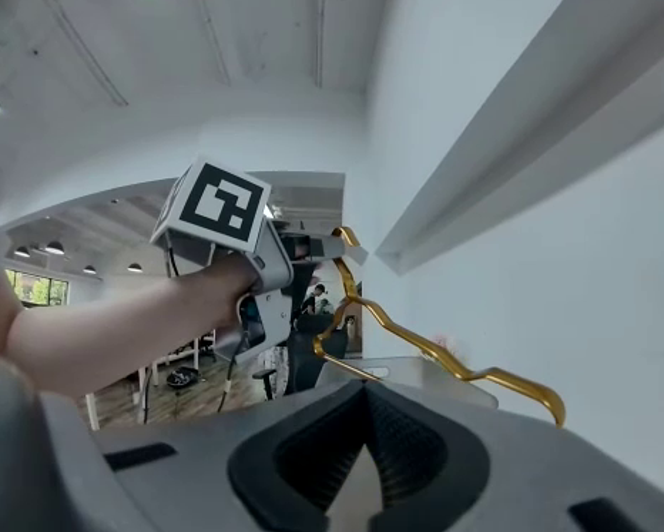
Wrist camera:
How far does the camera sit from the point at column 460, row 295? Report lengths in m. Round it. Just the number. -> 0.60
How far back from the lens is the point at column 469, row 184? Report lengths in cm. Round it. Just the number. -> 52
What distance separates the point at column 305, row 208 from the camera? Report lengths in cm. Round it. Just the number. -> 359
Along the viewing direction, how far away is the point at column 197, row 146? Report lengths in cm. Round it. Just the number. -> 158
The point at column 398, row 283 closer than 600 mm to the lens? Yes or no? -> No
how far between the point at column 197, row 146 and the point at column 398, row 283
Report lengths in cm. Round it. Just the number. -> 193
